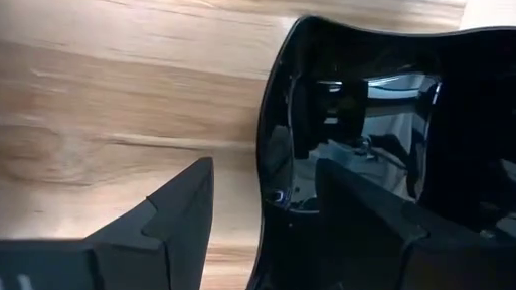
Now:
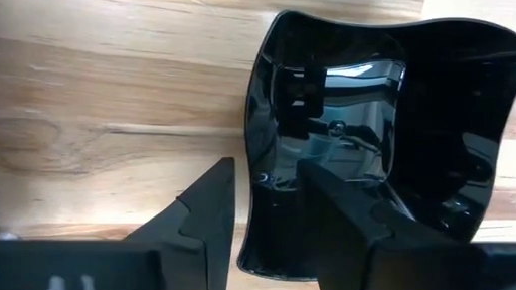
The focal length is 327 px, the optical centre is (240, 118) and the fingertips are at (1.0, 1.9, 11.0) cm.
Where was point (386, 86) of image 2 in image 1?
[416, 99]
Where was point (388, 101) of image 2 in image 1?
[420, 114]
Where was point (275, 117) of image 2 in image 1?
[291, 131]
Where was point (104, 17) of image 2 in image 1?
[111, 21]
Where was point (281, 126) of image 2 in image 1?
[297, 140]
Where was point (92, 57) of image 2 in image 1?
[97, 63]
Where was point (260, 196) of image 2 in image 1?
[272, 217]
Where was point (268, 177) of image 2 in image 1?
[283, 197]
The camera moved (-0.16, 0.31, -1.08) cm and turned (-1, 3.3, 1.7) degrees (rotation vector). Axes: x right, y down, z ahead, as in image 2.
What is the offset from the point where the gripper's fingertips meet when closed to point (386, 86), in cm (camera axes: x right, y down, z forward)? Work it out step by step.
Same point in image 1: (416, 99)
Lens distortion: small
Corrected for the turn = (416, 99) rotated by (1, -3.3, -1.7) degrees = (392, 89)
Disparity in x = 392 - 386 = 6 px, too small to triangulate
Depth: about 11.4 cm
Right of the camera = (x - centre x) * depth / focal length = (386 - 240) * 11.4 / 327 = 5.1 cm
Down from the camera = (y - centre y) * depth / focal length = (86 - 118) * 11.4 / 327 = -1.1 cm
From the fingertips = (right, down, depth) - fingertips = (5.1, -1.1, 11.4) - (1.0, 1.9, 11.0) = (4.1, -3.0, 0.4) cm
Is that point where the fingertips would close? no
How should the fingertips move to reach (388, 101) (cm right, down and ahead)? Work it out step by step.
Same point in image 1: (420, 114)
Lens distortion: small
Corrected for the turn = (420, 114) rotated by (1, -3.3, -1.7) degrees = (396, 104)
Disparity in x = 396 - 388 = 8 px, too small to triangulate
Depth: about 11.6 cm
Right of the camera = (x - centre x) * depth / focal length = (388 - 240) * 11.6 / 327 = 5.3 cm
Down from the camera = (y - centre y) * depth / focal length = (101 - 118) * 11.6 / 327 = -0.6 cm
From the fingertips = (right, down, depth) - fingertips = (5.3, -0.6, 11.6) - (1.0, 1.9, 11.0) = (4.3, -2.5, 0.6) cm
Is that point where the fingertips would close? no
